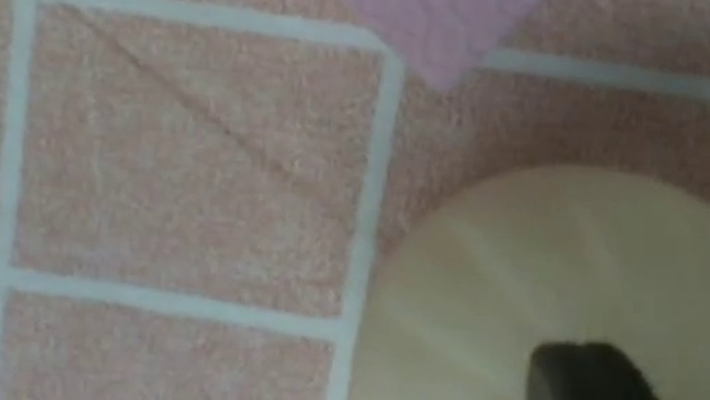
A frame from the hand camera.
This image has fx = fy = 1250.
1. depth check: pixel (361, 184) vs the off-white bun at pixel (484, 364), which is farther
pixel (361, 184)
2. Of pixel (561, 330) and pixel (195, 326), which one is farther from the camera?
pixel (195, 326)
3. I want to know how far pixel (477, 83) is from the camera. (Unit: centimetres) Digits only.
17.1
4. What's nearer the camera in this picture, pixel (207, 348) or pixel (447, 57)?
pixel (447, 57)
